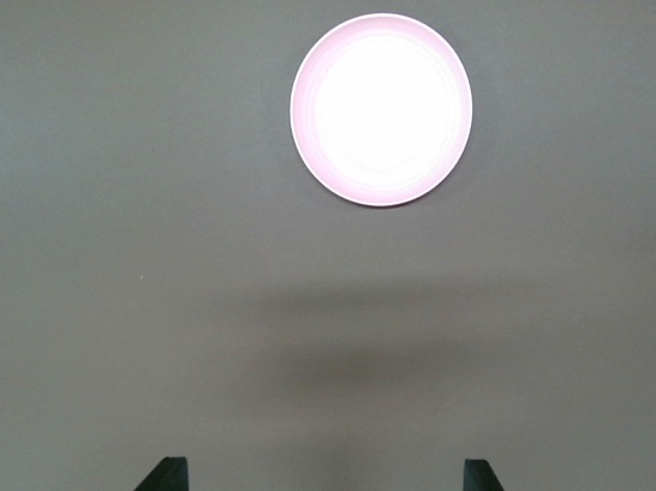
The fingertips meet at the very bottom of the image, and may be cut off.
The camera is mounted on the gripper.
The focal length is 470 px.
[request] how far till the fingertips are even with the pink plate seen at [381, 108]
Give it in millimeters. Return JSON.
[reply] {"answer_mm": 375}
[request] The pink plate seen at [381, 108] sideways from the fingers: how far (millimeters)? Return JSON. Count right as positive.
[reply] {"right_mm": 37}
